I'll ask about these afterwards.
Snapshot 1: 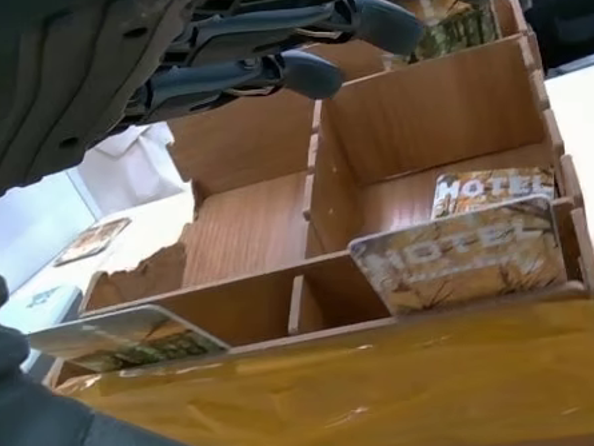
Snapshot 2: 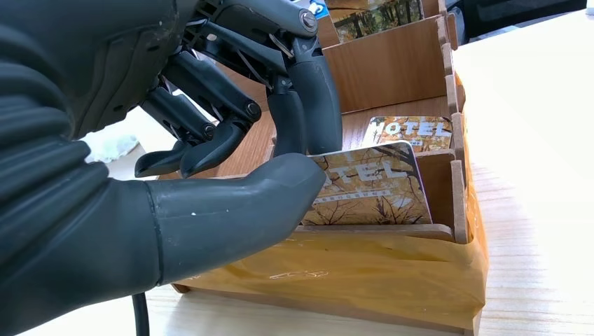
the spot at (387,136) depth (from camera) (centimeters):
18.6
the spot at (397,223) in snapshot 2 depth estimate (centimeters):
10.8
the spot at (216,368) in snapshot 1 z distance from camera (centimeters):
18.7
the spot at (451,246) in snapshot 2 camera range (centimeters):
10.0
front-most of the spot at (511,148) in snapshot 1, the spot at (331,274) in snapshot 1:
spot at (331,274) in snapshot 1
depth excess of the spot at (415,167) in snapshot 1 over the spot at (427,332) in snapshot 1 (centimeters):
10.4
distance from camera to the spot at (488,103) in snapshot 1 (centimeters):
24.0
